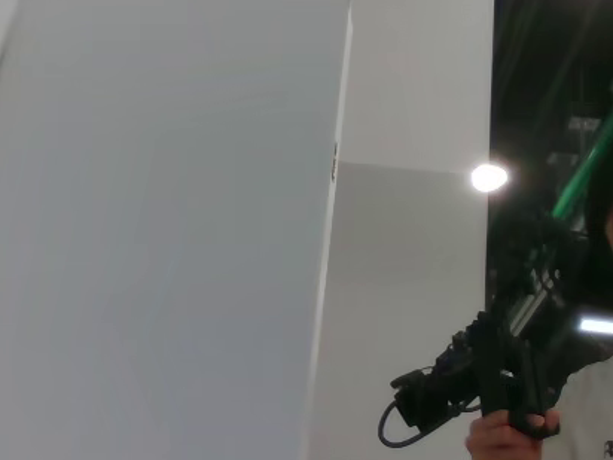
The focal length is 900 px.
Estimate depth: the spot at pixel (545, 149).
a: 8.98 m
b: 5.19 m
b
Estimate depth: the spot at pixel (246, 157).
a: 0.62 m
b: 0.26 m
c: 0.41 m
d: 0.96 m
d
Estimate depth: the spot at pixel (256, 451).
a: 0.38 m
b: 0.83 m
b
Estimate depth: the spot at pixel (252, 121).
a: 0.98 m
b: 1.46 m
a
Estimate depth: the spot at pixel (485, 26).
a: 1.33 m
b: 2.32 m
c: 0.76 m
b
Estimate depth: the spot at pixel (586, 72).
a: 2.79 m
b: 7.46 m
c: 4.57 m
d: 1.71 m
c
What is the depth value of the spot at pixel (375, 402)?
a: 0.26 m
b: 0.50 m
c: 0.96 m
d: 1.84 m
d
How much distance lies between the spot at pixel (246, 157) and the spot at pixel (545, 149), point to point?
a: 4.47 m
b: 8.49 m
a
